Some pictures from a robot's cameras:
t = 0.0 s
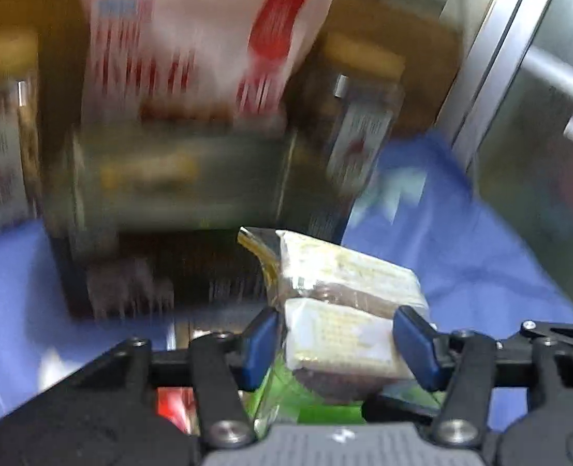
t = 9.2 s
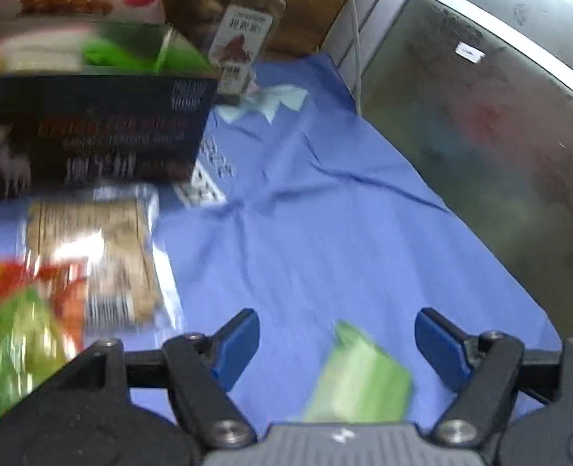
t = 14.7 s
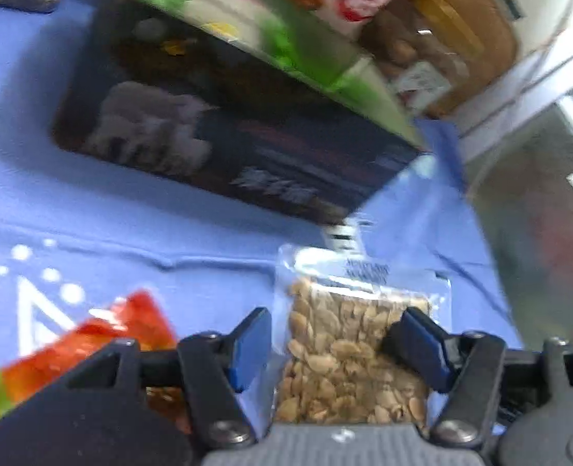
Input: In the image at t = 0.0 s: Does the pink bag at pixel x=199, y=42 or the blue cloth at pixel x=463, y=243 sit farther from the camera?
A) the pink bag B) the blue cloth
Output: B
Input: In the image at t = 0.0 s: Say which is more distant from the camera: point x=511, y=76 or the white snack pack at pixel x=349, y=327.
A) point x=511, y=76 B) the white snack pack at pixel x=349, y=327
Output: A
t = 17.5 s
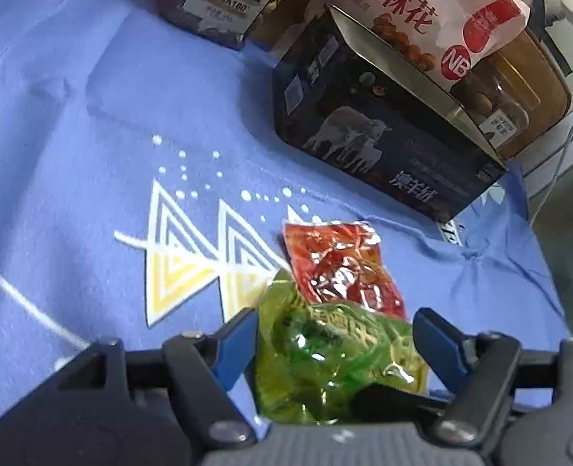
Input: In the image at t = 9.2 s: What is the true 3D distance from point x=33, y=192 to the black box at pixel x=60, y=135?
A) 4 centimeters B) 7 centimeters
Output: A
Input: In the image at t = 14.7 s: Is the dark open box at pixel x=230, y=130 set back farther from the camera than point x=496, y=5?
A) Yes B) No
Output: B
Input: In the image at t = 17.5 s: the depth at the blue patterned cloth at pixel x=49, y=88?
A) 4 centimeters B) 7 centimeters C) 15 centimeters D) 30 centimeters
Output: C
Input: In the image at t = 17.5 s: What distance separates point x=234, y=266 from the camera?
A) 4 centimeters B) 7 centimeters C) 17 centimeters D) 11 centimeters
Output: C
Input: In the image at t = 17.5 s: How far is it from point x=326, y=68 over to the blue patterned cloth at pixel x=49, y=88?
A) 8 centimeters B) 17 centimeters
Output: B
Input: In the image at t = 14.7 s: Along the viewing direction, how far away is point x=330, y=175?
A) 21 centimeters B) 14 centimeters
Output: A
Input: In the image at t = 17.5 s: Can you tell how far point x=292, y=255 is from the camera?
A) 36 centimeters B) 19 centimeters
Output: B
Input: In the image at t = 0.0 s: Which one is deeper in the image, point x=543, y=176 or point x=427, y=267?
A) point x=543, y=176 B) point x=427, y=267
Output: A
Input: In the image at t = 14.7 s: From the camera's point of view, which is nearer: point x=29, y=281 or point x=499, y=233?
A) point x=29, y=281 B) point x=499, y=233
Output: A
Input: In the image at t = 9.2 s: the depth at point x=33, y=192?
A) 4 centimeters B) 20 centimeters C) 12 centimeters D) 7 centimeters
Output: B
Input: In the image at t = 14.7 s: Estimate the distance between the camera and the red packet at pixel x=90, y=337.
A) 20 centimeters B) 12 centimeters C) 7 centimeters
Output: B
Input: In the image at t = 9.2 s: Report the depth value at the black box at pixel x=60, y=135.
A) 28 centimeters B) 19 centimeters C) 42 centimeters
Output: B
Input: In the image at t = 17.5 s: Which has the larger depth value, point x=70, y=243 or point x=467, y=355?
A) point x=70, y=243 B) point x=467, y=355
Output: A
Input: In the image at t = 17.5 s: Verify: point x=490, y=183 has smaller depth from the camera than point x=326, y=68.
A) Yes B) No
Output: B
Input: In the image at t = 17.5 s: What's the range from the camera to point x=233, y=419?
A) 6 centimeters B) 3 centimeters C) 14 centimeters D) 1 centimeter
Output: A
